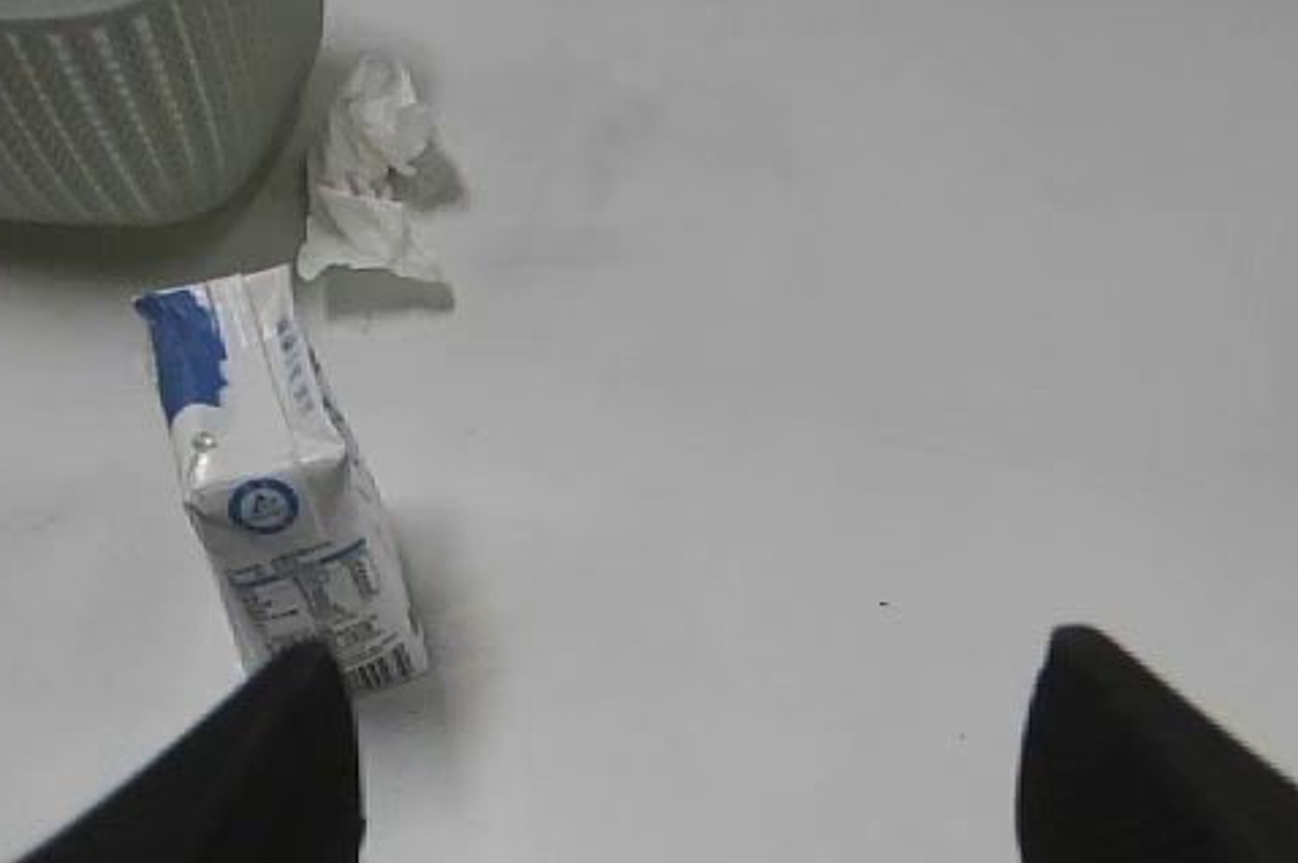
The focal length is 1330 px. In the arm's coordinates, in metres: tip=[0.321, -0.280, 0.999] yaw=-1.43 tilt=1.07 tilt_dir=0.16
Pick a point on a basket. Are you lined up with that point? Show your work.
Basket: at (74, 42)
Going straight down, the gripper lands: below the picture
Error right in the picture ≈ -0.166 m
Error up in the picture ≈ 0.258 m
Picture right, in the arm's axes = (cos(yaw), sin(yaw)) = (cos(-1.43), sin(-1.43)) = (0.140, -0.990)
Picture up, in the arm's axes = (-sin(yaw), cos(yaw)) = (0.990, 0.140)
Move = error right × picture right + error up × picture up = -0.166 × (0.140, -0.990) + 0.258 × (0.990, 0.140) = (0.232, 0.200) m
Goal = tip + move = (0.321, -0.280) + (0.232, 0.200) = (0.553, -0.080) m
Distance to move = √(0.232² + 0.200²) = 0.306 m
Lined up (within 0.02 m)? 0.306 ≥ 0.02, so no
